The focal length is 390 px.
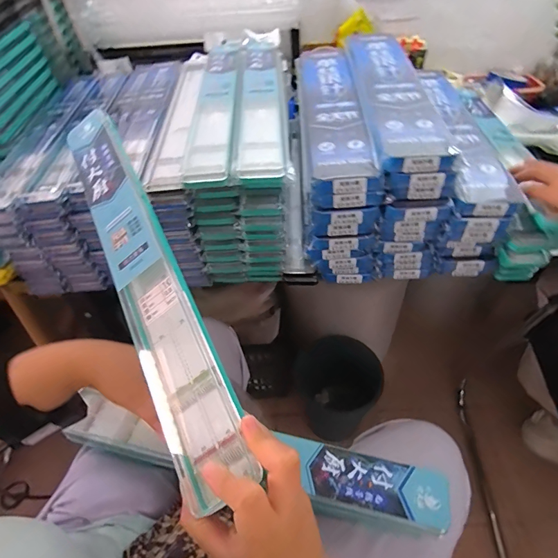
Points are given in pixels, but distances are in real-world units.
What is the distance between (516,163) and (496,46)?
618 millimetres

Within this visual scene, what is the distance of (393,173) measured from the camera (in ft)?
1.538

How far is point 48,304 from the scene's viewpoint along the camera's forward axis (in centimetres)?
104.1

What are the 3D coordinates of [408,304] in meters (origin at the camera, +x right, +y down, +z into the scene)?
(0.502, 0.098, 1.503)

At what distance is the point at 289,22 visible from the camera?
0.888m

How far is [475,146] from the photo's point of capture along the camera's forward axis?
1.927 ft

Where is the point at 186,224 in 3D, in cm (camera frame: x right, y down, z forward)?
(-13.0, -7.6, 54.4)

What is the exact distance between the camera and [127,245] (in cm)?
36.6

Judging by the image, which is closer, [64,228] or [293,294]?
[64,228]

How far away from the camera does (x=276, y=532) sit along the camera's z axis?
0.233 metres

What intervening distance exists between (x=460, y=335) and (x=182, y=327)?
1.261 metres

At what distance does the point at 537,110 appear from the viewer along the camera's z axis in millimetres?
923

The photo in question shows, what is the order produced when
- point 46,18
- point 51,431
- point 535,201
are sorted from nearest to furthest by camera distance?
point 51,431 < point 535,201 < point 46,18

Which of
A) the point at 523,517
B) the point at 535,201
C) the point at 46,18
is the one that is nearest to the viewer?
the point at 535,201

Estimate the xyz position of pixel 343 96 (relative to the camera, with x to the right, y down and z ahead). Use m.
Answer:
(0.103, -0.294, 0.622)

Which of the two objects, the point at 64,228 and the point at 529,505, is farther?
the point at 529,505

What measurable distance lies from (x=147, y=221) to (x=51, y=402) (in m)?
0.189

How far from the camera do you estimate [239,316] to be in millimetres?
1129

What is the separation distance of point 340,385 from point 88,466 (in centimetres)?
78.3

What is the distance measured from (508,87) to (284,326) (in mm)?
816

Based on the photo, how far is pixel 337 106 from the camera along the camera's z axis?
0.597 meters

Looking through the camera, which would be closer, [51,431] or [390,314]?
[51,431]

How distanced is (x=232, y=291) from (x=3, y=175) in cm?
62.1
